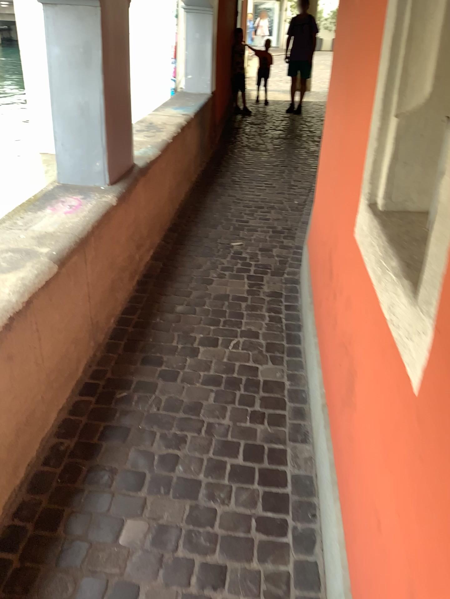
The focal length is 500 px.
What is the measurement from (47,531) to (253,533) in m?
0.64

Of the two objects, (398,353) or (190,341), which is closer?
(398,353)

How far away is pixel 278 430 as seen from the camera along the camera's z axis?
6.47 ft

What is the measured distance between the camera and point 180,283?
2988 mm

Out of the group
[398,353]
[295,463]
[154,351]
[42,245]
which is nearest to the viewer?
[398,353]

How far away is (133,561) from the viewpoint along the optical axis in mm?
1486

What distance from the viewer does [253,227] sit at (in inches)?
151

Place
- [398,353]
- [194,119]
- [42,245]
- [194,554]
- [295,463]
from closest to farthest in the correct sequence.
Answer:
1. [398,353]
2. [194,554]
3. [295,463]
4. [42,245]
5. [194,119]

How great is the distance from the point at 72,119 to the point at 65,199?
408 mm

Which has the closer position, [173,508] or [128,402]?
[173,508]

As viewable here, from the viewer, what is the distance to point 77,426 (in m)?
1.95

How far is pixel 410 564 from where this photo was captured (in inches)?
32.5

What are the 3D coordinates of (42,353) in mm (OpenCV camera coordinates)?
(-641, 213, 1767)

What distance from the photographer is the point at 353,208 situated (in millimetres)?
1748

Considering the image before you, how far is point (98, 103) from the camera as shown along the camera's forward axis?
2432 mm

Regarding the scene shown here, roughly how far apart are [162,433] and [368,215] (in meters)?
1.12

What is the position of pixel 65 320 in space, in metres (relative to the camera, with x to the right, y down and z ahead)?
(-0.62, 0.11, 1.97)

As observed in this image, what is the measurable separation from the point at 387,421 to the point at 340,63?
1.62 m

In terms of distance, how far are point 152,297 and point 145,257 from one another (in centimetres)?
38

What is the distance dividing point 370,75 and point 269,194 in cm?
309

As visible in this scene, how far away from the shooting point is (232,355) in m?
2.38

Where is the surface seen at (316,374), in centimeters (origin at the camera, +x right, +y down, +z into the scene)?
(37, 33, 202)

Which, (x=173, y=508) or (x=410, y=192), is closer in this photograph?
(x=410, y=192)
